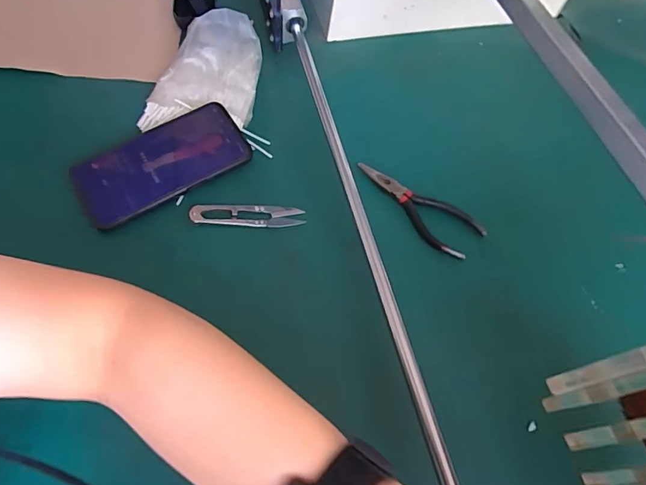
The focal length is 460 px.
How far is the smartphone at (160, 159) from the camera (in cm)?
44.1
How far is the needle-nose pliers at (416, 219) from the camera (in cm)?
43.1
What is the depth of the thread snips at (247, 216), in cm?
42.2
